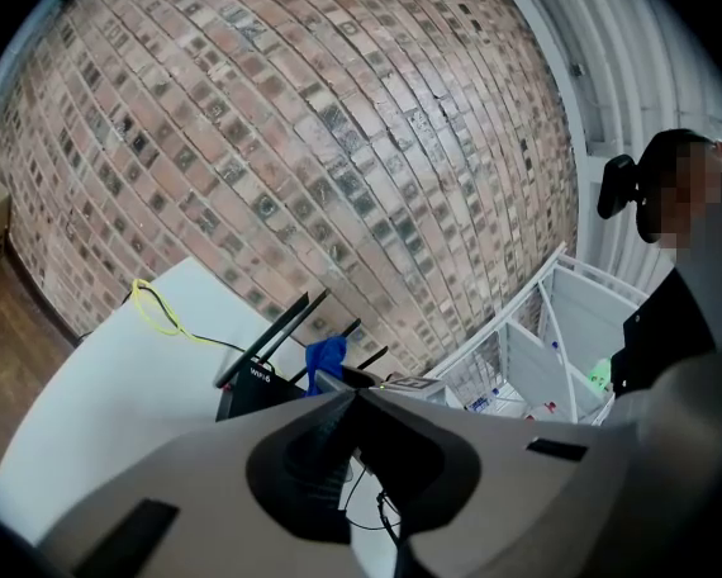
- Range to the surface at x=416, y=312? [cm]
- The camera is 67.8 cm from the surface at x=416, y=312.
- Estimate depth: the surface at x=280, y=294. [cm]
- Estimated at 49.8 cm.
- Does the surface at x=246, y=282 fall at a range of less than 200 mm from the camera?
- Nope.
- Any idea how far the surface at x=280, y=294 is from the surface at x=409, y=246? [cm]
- It's about 39.6 cm.
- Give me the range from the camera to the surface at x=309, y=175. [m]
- The surface at x=309, y=175 sits about 0.397 m away.
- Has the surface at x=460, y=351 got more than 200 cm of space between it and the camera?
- Nope.
